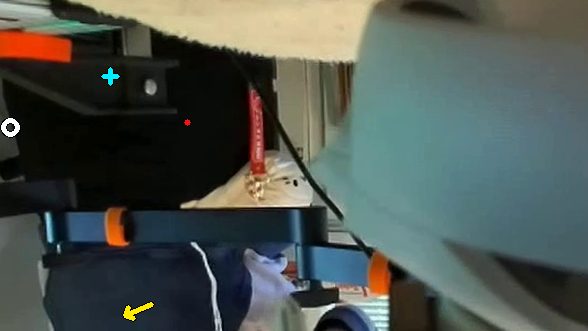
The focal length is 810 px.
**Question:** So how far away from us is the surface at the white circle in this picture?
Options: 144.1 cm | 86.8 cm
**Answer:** 144.1 cm

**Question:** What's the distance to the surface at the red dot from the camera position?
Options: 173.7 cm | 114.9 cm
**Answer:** 114.9 cm

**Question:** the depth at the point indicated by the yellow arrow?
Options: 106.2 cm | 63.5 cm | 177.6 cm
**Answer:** 106.2 cm

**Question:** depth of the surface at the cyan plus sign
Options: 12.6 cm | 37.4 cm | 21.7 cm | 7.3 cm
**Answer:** 37.4 cm

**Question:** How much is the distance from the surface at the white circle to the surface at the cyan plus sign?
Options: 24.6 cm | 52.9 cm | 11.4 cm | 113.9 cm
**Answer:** 113.9 cm

